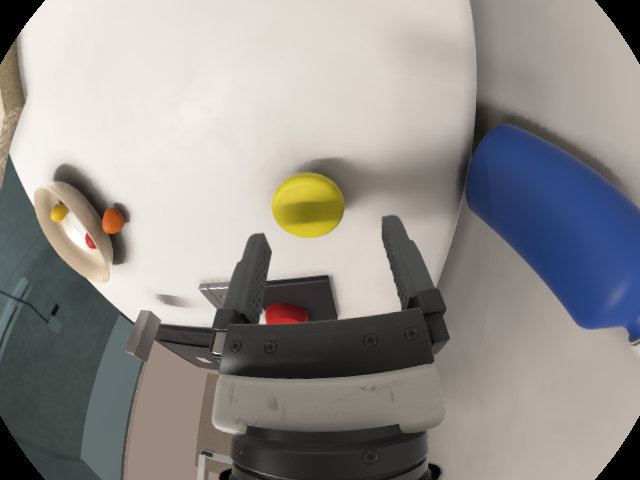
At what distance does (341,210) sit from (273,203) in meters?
0.047

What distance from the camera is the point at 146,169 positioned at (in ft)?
0.501

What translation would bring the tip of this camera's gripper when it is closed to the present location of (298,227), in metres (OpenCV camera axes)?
(-0.018, -0.006, 0.030)

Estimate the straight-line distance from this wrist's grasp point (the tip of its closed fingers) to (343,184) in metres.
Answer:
0.062

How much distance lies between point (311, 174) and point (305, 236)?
0.160 feet

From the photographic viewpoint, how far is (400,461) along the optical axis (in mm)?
29

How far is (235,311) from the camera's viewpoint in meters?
0.086

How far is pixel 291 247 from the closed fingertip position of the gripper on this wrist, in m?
0.096

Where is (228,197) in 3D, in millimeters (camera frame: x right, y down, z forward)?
(-80, -37, 179)

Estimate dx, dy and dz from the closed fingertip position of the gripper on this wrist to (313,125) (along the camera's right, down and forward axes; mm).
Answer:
(-7, -78, 11)

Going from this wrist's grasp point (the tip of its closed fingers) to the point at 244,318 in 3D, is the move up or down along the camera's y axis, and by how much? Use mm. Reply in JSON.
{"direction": "down", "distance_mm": 38}

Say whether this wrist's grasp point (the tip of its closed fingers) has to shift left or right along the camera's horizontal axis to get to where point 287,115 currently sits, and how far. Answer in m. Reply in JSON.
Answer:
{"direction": "left", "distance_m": 0.025}

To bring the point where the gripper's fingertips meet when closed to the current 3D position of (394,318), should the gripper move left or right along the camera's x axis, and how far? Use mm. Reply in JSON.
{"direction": "right", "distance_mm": 22}

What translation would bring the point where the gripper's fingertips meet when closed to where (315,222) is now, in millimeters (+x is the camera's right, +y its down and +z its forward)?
(-5, -9, 27)

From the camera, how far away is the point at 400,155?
15.5 cm

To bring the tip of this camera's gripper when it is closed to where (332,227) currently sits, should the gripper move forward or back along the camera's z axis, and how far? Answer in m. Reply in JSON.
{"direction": "forward", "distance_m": 0.031}

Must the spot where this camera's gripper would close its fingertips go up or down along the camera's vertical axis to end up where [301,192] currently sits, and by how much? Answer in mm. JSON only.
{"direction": "up", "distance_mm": 28}

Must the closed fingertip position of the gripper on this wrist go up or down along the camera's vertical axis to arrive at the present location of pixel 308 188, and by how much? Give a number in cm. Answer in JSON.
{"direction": "up", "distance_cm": 3.0}

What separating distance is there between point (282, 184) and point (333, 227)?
0.160 ft

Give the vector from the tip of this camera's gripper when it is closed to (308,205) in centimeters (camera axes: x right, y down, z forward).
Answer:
(-1.0, -2.0, 1.8)
